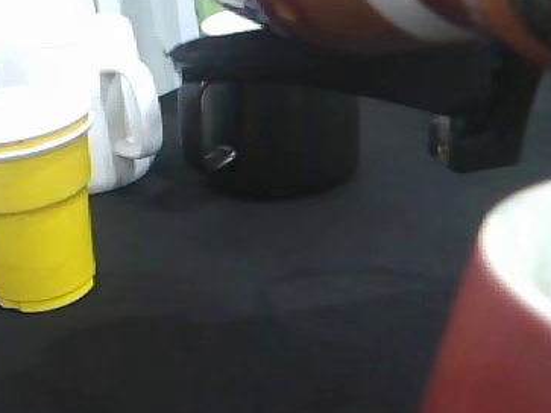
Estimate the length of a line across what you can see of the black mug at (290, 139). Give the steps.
Real span ≈ 9.8 cm
Opposite edges: (182, 139), (358, 139)
Span in pixels = 358 − 182 = 176 px
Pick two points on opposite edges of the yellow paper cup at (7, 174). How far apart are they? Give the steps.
Real span ≈ 10.1 cm
Opposite edges: (4, 89), (13, 307)
Span in pixels = √((13 − 4)² + (307 − 89)²) = 218 px
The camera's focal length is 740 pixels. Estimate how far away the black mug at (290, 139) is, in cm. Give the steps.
Distance from the camera = focal length × real span ÷ span in pixels = 740 × 9.8 ÷ 176 = 41.2 cm
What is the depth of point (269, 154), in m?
0.39
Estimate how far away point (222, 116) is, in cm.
38.9
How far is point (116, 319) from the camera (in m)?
0.32
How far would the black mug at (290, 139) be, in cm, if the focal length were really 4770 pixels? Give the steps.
Distance from the camera = focal length × real span ÷ span in pixels = 4770 × 9.8 ÷ 176 = 265.6 cm
